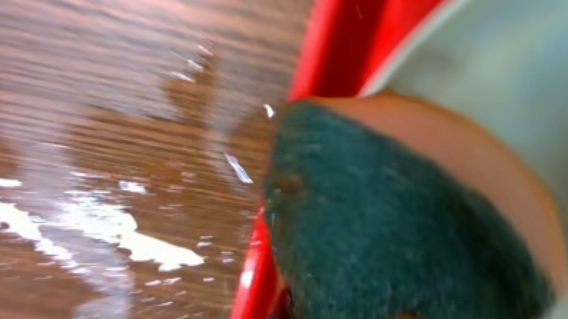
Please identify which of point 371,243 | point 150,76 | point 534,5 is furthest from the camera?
point 150,76

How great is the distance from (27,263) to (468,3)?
0.438ft

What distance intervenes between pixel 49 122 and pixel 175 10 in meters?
0.044

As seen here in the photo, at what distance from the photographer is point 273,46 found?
0.109 meters

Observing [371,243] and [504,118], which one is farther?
[504,118]

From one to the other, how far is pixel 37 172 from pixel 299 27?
7.9 centimetres

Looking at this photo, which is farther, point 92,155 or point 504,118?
point 92,155

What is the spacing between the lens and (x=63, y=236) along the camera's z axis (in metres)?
0.133

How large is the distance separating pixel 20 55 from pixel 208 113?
0.156 ft

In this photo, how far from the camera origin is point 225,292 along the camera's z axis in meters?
0.132

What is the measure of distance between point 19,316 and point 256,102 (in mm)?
97

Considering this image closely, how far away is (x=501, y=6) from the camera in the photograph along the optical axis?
9.3 centimetres

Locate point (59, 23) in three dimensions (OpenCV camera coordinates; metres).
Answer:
(-0.053, -0.032, 0.115)

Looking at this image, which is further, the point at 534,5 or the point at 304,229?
the point at 534,5

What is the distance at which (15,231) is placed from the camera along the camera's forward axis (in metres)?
0.134

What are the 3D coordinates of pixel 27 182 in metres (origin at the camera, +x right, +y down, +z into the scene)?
(-0.067, 0.006, 0.129)

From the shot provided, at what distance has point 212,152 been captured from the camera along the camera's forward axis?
12.0 centimetres

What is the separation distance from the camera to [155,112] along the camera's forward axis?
4.66 inches

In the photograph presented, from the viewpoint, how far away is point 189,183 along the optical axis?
123 mm

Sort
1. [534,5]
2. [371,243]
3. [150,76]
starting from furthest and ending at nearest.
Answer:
[150,76], [534,5], [371,243]

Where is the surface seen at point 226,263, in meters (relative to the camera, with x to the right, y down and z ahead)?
(-0.015, 0.028, 0.129)

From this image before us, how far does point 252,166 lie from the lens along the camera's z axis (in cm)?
11.9
